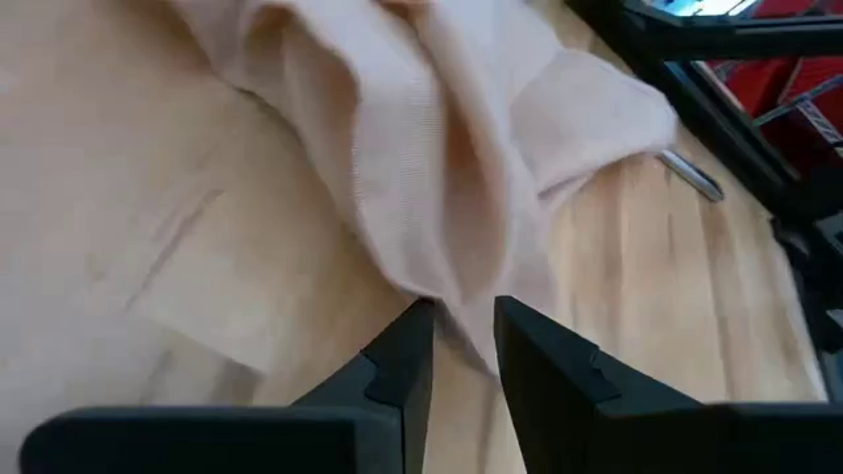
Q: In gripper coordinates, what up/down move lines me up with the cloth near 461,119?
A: Up 46mm.
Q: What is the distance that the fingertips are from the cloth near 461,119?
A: 62mm.
